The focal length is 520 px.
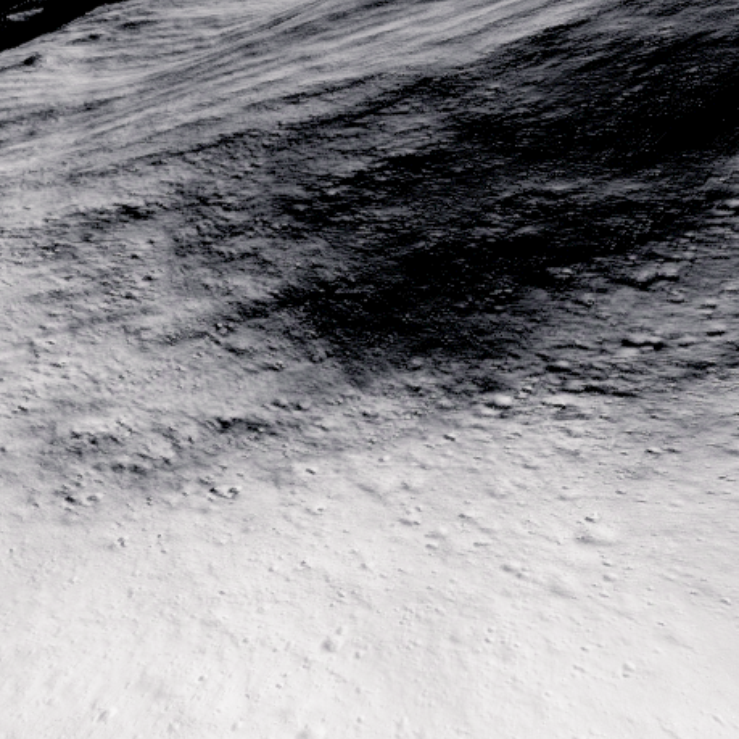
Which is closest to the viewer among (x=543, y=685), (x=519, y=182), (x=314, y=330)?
(x=543, y=685)

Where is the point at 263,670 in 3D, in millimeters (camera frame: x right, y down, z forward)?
(-3641, 10496, 17729)

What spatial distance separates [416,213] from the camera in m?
50.0

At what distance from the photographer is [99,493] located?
3080 centimetres

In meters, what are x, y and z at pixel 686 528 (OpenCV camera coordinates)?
(12.55, 6.28, 19.08)

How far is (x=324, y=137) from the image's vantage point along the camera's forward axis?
68925 millimetres

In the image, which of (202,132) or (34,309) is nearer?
(34,309)

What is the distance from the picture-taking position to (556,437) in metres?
27.1

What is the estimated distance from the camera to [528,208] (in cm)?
4487

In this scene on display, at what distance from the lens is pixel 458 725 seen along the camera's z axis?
45.3 feet

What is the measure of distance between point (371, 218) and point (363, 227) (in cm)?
170

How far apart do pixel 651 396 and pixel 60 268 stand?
5510 cm

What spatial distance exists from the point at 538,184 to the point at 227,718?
46.0m

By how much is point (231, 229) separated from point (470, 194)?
25.1m

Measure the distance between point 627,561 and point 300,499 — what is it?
16.7 m

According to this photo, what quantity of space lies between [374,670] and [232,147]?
72683 mm

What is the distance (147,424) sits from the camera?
35511mm

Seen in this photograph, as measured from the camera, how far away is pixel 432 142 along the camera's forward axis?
59144 millimetres

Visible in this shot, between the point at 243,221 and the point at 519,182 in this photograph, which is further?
the point at 243,221

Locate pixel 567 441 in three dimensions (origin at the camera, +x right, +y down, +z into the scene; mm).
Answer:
(10599, 3858, 26469)

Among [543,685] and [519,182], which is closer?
[543,685]

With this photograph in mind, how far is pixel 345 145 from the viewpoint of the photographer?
215 ft

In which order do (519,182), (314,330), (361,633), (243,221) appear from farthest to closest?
(243,221)
(519,182)
(314,330)
(361,633)
